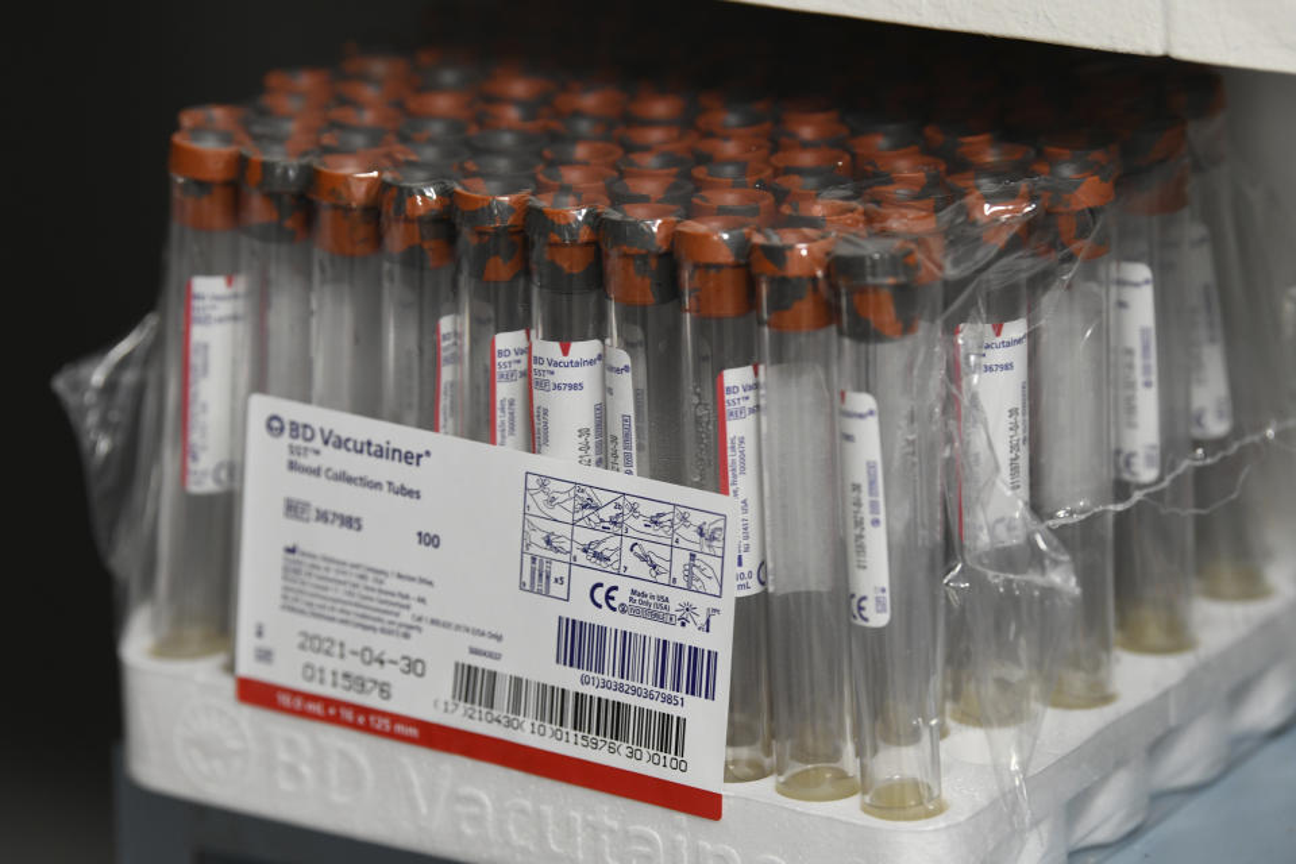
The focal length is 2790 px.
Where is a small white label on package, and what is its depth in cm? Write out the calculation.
Position in the image: (486, 602)
Endpoints: (243, 517), (725, 687)
Apparent size = sqrt((725 - 243)^2 + (687 - 517)^2) = 511 px
True size ≈ 9.5 cm
Distance from the camera = focal length * true size / apparent size = 2790 * 9.5 / 511 = 51.9 cm
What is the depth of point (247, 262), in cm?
54.9
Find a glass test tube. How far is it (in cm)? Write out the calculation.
Position in the image: (893, 516)
Endpoints: (884, 240), (901, 816)
Apparent size = sqrt((901 - 884)^2 + (816 - 240)^2) = 576 px
True size ≈ 10.1 cm
Distance from the camera = focal length * true size / apparent size = 2790 * 10.1 / 576 = 48.9 cm
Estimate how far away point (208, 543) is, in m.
0.56
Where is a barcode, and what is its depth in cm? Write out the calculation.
Position in the image: (569, 708)
Endpoints: (455, 681), (682, 737)
Apparent size = sqrt((682 - 455)^2 + (737 - 681)^2) = 234 px
True size ≈ 4.3 cm
Distance from the camera = focal length * true size / apparent size = 2790 * 4.3 / 234 = 51.3 cm
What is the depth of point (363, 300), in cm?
54.0
